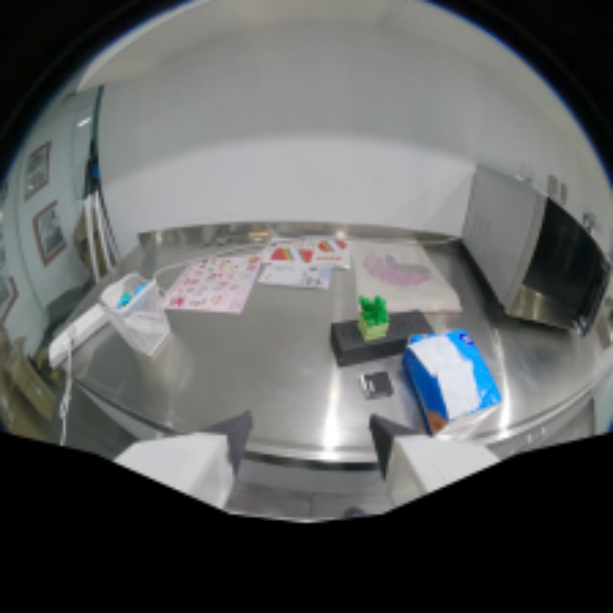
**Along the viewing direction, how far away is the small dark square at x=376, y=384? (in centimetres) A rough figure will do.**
29

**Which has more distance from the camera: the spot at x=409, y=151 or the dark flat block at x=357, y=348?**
spot at x=409, y=151

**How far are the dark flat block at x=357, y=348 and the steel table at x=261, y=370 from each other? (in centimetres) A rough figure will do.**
14

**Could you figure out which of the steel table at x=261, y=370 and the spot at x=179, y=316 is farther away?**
spot at x=179, y=316

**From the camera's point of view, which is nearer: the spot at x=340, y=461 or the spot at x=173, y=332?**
spot at x=340, y=461

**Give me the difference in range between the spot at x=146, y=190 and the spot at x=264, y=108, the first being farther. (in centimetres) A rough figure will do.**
17

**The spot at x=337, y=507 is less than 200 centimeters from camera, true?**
Yes.

